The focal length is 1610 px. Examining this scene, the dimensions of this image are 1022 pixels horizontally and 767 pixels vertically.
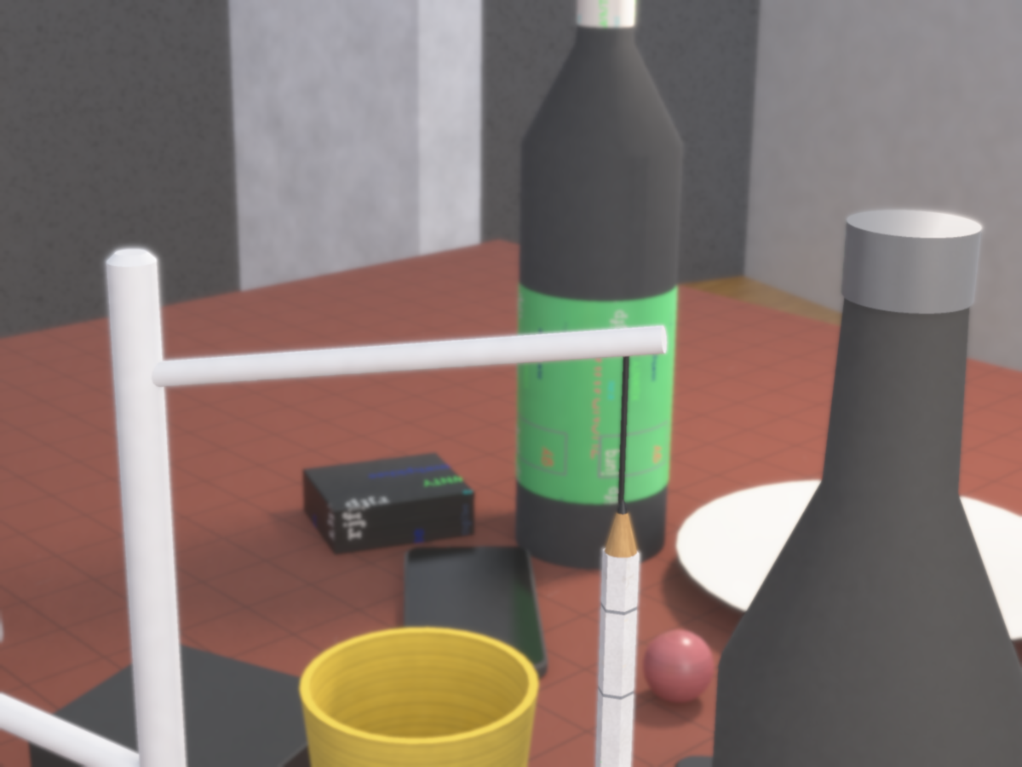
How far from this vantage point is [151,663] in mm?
393

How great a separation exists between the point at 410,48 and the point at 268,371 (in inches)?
62.73

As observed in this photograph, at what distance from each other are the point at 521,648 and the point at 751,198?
4.005 m

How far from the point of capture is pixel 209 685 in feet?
2.296

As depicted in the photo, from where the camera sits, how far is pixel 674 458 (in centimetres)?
107.4

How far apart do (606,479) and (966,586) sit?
517 mm

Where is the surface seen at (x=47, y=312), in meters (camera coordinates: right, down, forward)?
(-1.098, -0.168, 3.819)

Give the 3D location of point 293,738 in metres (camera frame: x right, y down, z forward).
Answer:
(-0.089, 0.145, 0.659)

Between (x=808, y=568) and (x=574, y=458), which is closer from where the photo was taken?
(x=808, y=568)

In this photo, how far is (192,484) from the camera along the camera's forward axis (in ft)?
3.340

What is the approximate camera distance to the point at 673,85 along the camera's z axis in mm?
4464

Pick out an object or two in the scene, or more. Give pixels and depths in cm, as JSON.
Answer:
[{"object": "ball", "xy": [678, 666], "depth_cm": 74.4}, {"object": "bottle", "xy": [596, 280], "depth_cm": 85.2}]

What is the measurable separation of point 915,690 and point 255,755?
0.351m

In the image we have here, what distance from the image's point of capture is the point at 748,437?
3.653 ft

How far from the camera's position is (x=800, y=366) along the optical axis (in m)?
1.271

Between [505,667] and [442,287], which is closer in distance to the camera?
[505,667]

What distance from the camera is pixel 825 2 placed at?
4274mm
